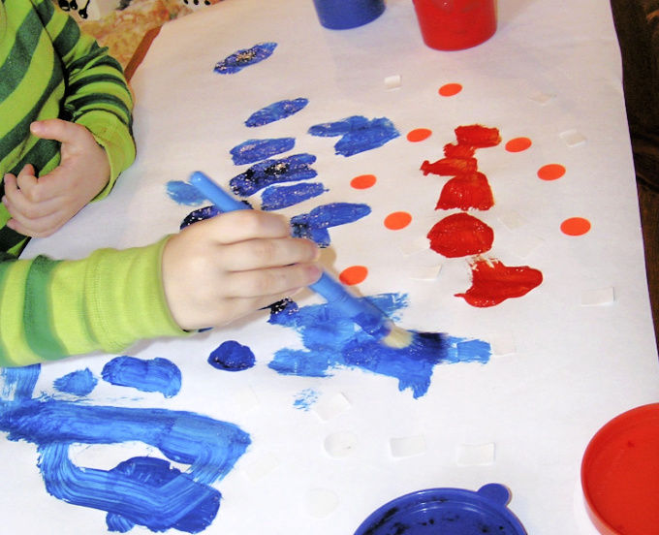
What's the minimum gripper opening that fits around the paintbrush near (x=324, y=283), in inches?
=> 0.5 in
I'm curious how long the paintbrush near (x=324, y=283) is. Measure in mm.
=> 164 mm
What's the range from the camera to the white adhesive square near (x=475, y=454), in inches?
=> 23.5 in
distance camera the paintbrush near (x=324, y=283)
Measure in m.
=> 0.653 m
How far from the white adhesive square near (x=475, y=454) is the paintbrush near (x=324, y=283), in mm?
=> 133 mm
